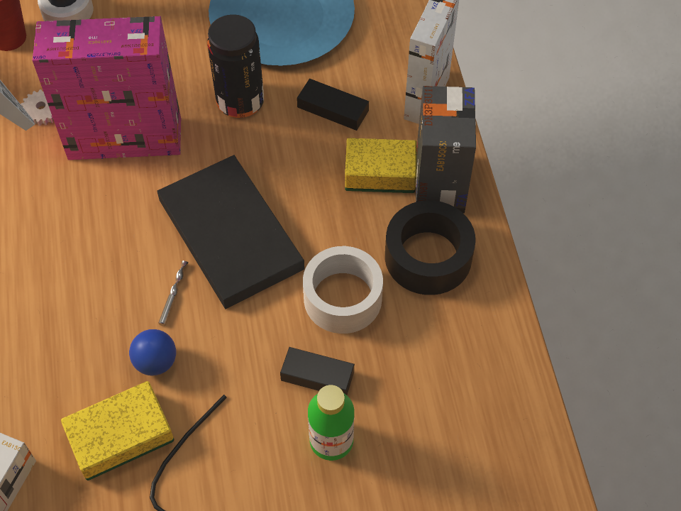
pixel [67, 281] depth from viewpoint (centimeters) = 145
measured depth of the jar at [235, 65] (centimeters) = 148
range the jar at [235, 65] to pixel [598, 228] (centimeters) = 115
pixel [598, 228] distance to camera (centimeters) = 239
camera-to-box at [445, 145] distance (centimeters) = 137
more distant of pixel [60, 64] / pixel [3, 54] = pixel [3, 54]
